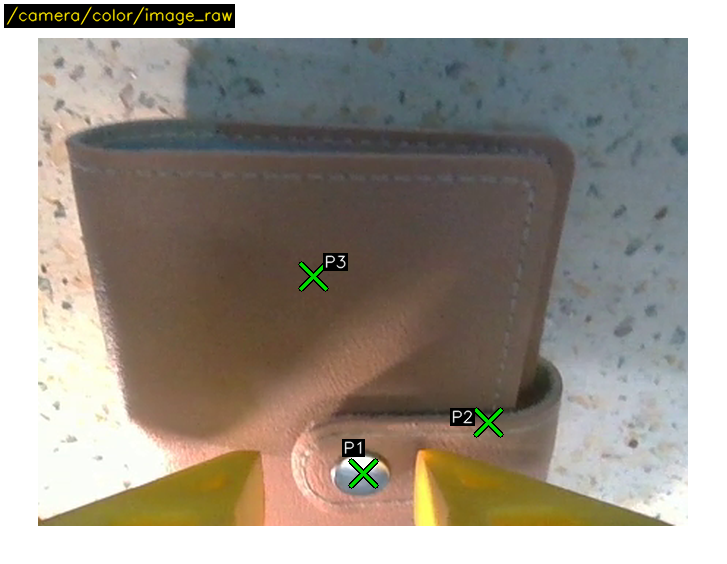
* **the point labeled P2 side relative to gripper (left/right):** right
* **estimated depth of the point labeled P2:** 9.6 cm
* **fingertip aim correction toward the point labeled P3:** 0.4 cm left and 3.2 cm up
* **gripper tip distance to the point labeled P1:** 0.9 cm
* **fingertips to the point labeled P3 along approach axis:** 1.1 cm
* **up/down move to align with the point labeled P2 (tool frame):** 0.6 cm up
